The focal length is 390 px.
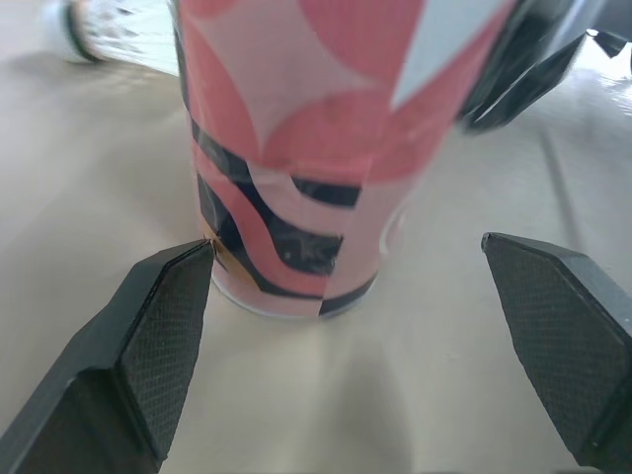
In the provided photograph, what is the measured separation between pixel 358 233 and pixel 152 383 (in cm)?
5.3

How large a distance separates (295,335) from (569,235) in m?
0.123

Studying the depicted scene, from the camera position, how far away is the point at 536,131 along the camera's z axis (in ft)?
0.703

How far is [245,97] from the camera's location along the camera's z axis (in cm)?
6.7

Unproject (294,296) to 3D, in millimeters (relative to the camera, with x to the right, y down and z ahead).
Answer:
(-6, 17, 109)

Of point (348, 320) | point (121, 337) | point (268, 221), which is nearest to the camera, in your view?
point (121, 337)

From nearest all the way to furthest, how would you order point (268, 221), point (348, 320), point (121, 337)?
point (121, 337) < point (268, 221) < point (348, 320)

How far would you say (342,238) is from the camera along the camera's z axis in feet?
0.299

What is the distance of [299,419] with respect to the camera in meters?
0.099

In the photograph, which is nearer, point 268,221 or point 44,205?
point 268,221

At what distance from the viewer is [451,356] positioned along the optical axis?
0.114 meters

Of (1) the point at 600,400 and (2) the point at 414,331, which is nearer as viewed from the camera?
(1) the point at 600,400

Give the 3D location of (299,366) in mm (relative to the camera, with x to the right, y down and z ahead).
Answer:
(-5, 36, 108)

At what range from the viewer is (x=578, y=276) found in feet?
0.222

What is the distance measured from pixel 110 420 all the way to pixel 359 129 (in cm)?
6.1

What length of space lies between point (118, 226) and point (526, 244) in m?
0.120

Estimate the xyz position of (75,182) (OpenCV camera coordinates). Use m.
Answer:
(-0.087, -0.020, 0.139)

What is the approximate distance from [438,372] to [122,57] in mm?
208

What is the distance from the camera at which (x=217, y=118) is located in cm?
7.3

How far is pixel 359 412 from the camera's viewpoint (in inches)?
4.01

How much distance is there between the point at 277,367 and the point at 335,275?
0.100 feet

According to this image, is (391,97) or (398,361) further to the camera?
(398,361)

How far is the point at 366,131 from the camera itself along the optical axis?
6.9 cm
